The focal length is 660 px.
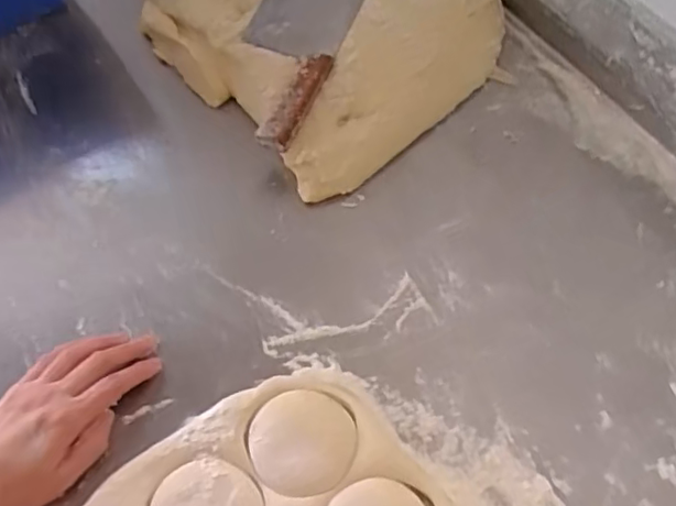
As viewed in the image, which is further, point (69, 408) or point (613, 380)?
point (613, 380)

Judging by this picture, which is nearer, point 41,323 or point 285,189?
point 41,323

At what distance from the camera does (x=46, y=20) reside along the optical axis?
0.737 meters

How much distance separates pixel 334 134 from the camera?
62.6 centimetres

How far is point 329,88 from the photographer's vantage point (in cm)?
63.8

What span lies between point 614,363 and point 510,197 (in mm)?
178

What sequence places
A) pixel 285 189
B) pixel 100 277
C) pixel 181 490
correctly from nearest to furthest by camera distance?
pixel 181 490 < pixel 100 277 < pixel 285 189

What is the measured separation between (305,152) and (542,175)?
234mm

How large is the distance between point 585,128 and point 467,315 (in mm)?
259

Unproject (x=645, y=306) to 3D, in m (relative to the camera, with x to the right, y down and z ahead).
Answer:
(0.270, 0.046, 0.572)

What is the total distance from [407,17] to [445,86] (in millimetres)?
82

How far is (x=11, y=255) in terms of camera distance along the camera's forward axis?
58.4 centimetres

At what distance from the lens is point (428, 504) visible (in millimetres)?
484

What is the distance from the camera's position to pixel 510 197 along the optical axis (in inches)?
24.54

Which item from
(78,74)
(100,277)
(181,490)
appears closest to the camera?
(181,490)

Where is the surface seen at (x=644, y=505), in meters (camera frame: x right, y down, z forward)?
(0.228, 0.187, 0.490)

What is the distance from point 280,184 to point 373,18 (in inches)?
7.78

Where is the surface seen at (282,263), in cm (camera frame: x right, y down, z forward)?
(-4.9, 0.9, 58.9)

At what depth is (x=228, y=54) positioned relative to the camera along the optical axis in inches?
26.01

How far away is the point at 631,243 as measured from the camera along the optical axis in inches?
23.79

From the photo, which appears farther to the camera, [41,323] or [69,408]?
[41,323]

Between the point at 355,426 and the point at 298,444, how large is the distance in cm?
4.5

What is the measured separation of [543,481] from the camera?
49.9 cm
